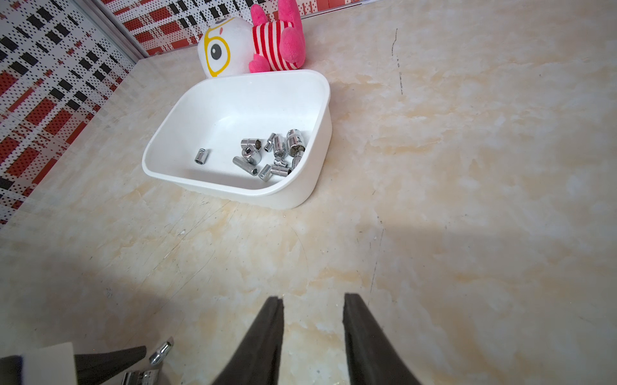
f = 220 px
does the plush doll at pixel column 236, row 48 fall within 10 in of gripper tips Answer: no
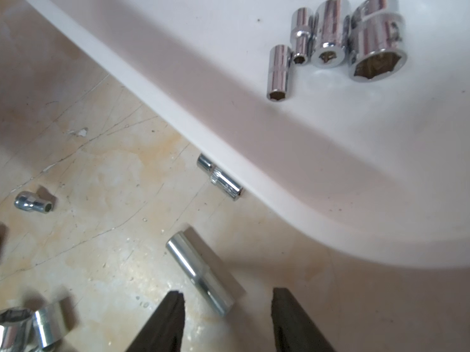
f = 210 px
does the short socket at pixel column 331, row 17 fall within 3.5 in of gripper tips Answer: no
